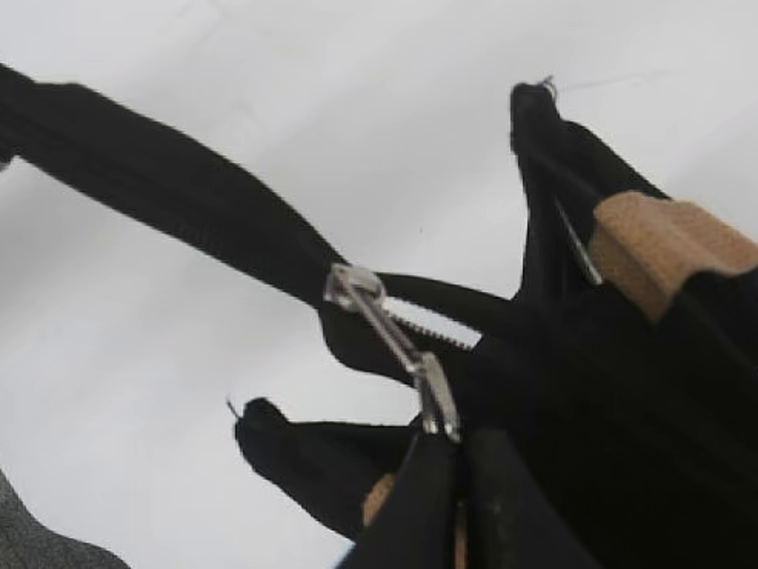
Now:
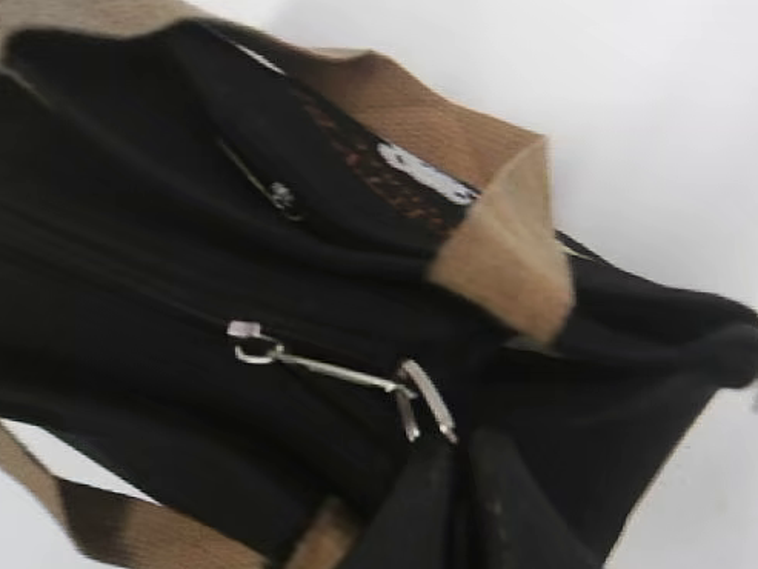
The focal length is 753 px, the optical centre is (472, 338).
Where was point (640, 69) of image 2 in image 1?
out of view
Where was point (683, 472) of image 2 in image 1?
out of view
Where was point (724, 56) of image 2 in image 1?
out of view
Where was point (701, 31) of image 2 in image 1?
out of view
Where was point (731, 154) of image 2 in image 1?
out of view
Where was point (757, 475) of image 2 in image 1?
out of view
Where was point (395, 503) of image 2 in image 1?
on the gripper
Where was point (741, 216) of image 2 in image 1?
out of view
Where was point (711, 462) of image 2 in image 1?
out of view
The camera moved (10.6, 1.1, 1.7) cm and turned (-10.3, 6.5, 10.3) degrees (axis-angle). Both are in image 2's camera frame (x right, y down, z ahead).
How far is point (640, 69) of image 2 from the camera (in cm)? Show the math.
Match in image 1: out of view, so can't triangulate
Depth by eye ~ 32.0 cm
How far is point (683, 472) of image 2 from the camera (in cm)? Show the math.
Match in image 1: out of view, so can't triangulate
Depth by eye ~ 31.1 cm
